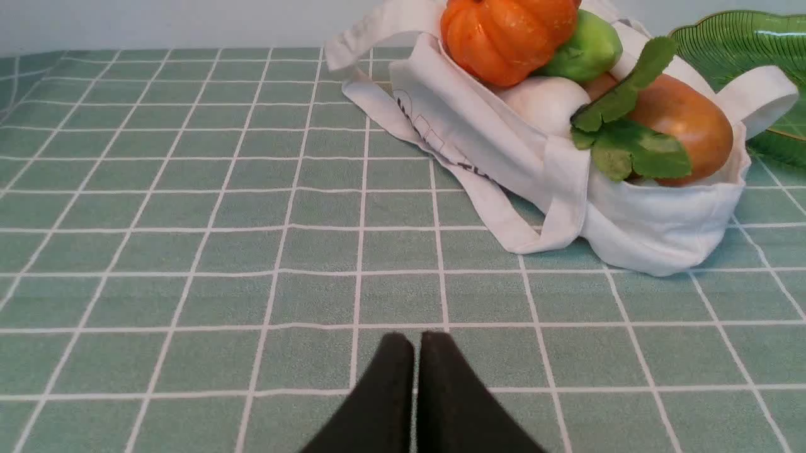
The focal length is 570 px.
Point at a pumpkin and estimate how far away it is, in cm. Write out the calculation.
Pixel: (505, 35)
Edges: (444, 43), (563, 43)
Size in the image = 563 - 444 = 119 px
Physical size ≈ 6.9 cm
Depth = focal length × physical size / size in the image = 570 × 6.9 / 119 = 33.1 cm
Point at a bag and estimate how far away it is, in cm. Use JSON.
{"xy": [650, 227], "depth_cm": 30.6}
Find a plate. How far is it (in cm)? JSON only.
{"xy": [740, 39], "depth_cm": 53.0}
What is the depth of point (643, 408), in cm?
26.6
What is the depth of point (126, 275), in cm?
32.3
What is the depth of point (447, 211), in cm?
37.1
